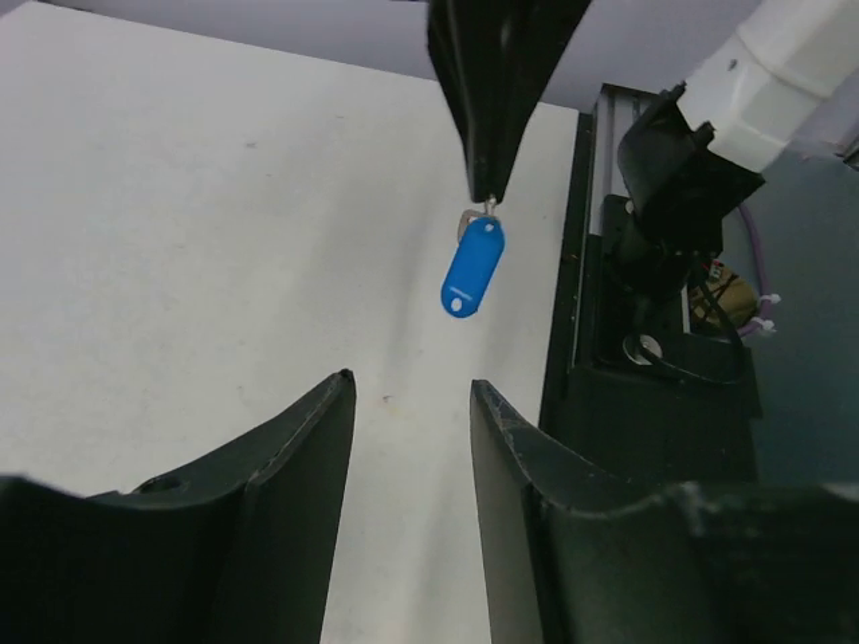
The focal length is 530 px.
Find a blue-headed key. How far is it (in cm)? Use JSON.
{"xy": [481, 244], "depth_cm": 24.3}
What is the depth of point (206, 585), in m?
0.057
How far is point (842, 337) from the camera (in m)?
0.437
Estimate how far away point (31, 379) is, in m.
0.358
